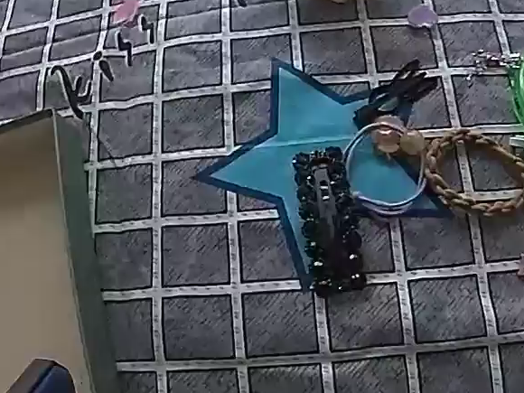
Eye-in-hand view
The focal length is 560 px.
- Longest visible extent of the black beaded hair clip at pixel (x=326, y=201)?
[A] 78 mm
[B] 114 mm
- A
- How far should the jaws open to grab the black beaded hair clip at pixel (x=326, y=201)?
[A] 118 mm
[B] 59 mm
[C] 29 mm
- C
